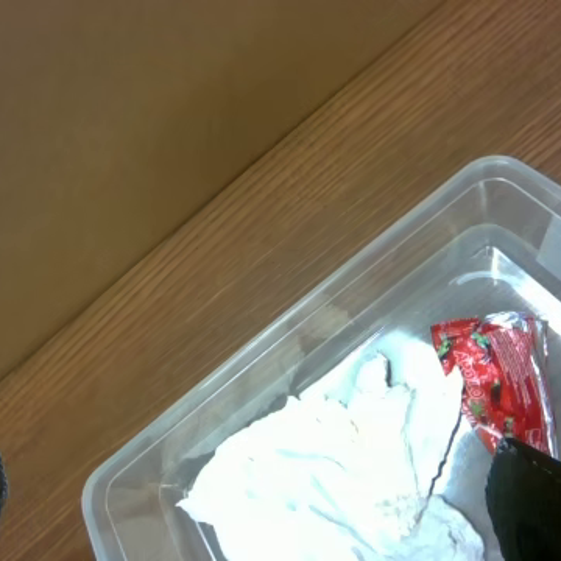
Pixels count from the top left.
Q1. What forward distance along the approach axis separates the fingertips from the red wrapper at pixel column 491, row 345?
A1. 19 centimeters along the approach axis.

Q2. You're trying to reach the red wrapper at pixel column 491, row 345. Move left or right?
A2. Right, I think.

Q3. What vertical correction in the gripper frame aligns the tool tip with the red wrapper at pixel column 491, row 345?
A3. It's 9 centimeters down.

